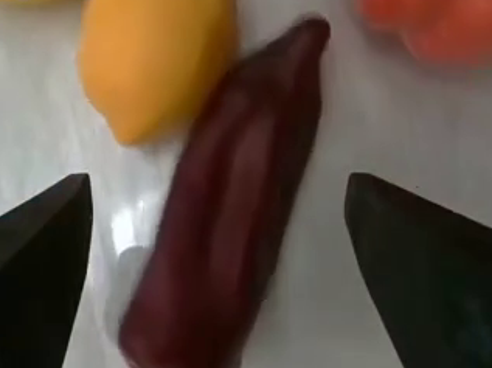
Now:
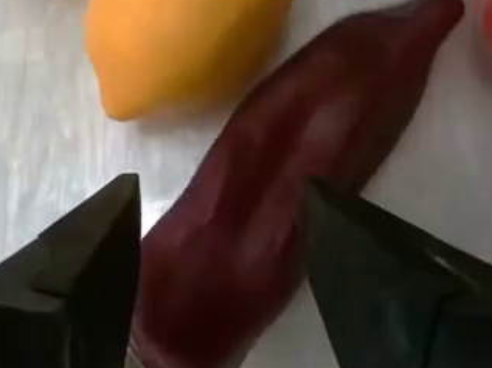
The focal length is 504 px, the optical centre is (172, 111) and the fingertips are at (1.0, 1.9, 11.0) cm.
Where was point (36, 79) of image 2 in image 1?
[8, 104]
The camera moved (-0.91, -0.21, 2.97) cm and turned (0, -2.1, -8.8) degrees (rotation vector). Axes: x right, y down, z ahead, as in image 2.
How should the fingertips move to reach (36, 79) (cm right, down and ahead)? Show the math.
Same point in image 1: (8, 104)
Lens distortion: small
Corrected for the turn = (8, 104) rotated by (0, 2.1, 8.8) degrees = (31, 81)
Shift in x = 31 − 36 = -5 px, too small to triangulate
Depth ≈ 18.1 cm
Right of the camera = (x − centre x) × depth / focal length = (36 − 172) × 18.1 / 504 = -4.9 cm
Down from the camera = (y − centre y) × depth / focal length = (79 − 111) × 18.1 / 504 = -1.1 cm
Offset = (right, down, depth) − fingertips = (-4.9, -1.1, 18.1) − (1.0, 1.9, 11.0) = (-5.9, -3.0, 7.1) cm
Between the fingers? no
